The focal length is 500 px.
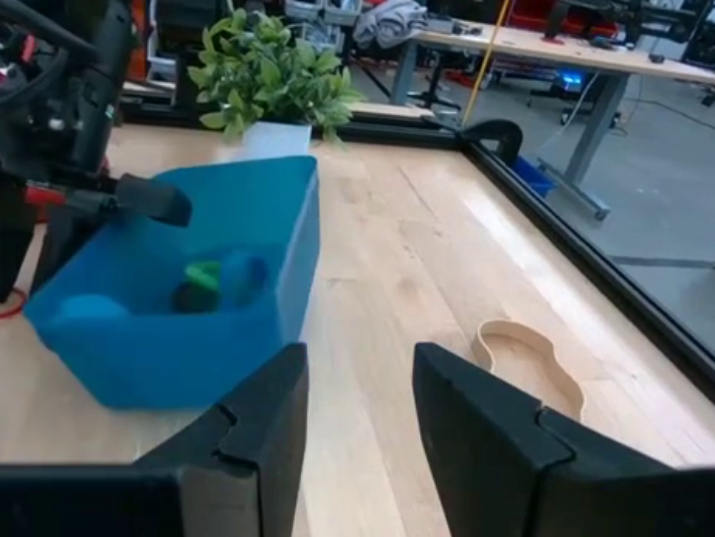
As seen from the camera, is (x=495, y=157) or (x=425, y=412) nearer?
(x=425, y=412)

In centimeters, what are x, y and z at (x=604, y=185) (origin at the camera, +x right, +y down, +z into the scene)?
(152.0, -51.3, 327.0)

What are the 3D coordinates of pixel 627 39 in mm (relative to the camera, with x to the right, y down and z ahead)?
(1546, -1320, 3058)

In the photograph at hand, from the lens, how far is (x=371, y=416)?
0.299 metres

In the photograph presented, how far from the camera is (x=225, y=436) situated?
0.063 metres

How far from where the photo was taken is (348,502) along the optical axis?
24.9 centimetres

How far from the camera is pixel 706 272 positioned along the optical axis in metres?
2.547

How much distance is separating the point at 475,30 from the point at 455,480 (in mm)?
2548

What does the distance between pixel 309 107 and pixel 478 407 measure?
433 millimetres

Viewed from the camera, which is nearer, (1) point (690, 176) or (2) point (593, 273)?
(2) point (593, 273)

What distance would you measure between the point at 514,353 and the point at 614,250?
2.454 metres

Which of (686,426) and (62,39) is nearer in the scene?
(62,39)

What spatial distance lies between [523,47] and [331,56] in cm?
217.0

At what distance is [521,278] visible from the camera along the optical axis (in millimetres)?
467

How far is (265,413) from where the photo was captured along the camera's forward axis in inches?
2.75

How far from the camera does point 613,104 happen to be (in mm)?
2811

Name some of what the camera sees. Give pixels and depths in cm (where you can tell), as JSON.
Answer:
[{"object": "tan band", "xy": [528, 354]}, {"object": "bin", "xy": [177, 357], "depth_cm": 24.0}]

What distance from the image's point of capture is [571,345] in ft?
1.305
